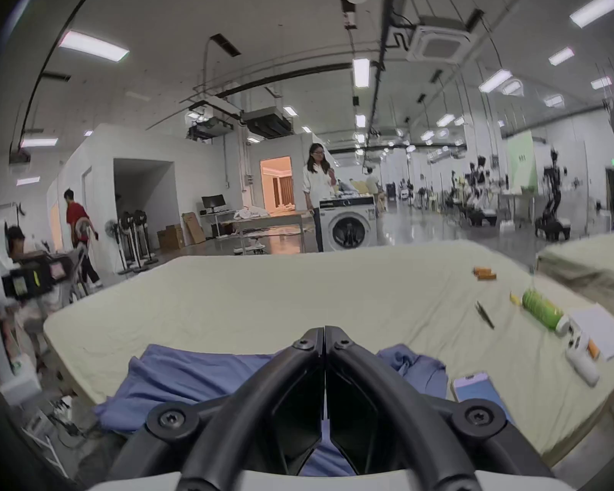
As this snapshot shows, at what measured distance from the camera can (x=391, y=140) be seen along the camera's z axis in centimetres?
782.3

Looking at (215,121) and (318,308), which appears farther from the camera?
(215,121)

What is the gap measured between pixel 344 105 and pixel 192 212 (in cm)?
719.2

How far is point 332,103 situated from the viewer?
25.629 feet

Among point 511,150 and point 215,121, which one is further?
point 215,121

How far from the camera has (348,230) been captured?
2.325 meters

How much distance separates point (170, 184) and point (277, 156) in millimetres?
3675

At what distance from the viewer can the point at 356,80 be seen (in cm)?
378.4

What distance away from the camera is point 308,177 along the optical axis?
2.802 m

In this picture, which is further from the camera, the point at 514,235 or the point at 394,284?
the point at 514,235

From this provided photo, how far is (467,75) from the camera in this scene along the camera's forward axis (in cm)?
426.2

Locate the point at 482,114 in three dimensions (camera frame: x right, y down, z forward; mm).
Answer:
(5495, -4162, 4514)

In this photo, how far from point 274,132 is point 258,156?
1.107 metres

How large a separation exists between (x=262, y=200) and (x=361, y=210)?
19.461 ft

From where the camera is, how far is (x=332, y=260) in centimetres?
107.7

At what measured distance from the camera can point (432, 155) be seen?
23.212 feet

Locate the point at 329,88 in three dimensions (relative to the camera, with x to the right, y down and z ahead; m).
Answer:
(0.731, -6.148, 7.031)

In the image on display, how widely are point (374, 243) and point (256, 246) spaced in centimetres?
217.0

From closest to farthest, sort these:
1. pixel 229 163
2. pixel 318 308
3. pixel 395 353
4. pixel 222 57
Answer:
pixel 395 353
pixel 318 308
pixel 222 57
pixel 229 163

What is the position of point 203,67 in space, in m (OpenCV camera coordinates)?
(-3.259, -5.190, 4.563)

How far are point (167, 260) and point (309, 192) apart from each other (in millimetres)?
3405

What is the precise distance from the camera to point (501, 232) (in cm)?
305.1

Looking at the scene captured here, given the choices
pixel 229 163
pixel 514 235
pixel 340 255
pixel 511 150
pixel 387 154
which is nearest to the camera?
pixel 340 255
